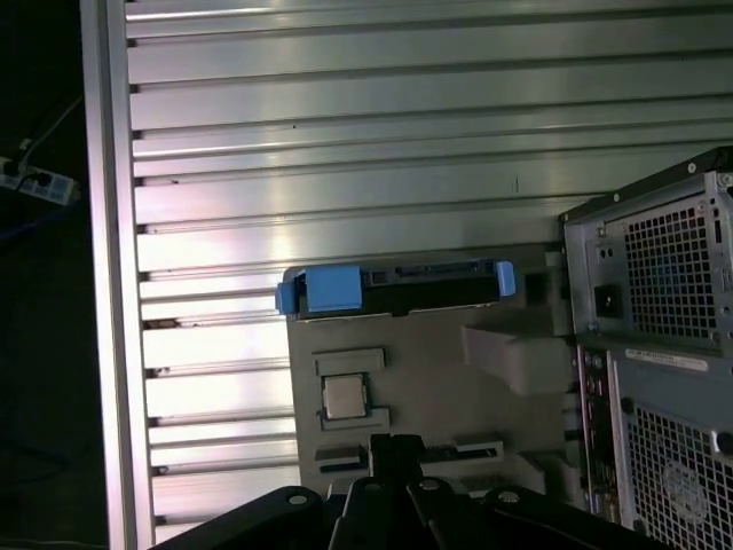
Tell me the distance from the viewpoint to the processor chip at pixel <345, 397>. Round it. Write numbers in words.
Thirty-six centimetres.

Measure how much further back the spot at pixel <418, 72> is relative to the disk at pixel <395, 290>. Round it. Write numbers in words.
Seventeen centimetres.

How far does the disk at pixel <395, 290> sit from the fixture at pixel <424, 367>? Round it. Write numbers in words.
Sixteen centimetres.

